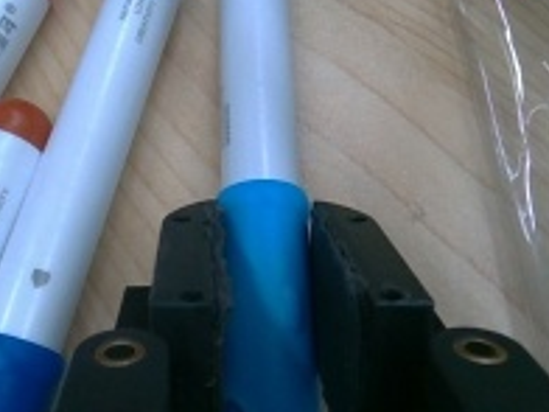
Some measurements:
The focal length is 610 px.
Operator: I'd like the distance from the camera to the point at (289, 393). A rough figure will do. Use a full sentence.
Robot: The range from the camera to the point at (289, 393) is 8 cm.
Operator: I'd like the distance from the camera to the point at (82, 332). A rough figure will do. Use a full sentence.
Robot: The range from the camera to the point at (82, 332) is 11 cm.
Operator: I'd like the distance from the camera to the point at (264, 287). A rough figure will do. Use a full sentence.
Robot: The range from the camera to the point at (264, 287) is 9 cm.
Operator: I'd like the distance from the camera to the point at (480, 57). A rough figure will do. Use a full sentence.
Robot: The range from the camera to the point at (480, 57) is 14 cm.
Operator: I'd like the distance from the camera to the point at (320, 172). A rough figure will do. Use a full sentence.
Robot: The range from the camera to the point at (320, 172) is 13 cm.
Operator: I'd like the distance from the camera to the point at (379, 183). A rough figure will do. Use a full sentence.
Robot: The range from the camera to the point at (379, 183) is 13 cm.
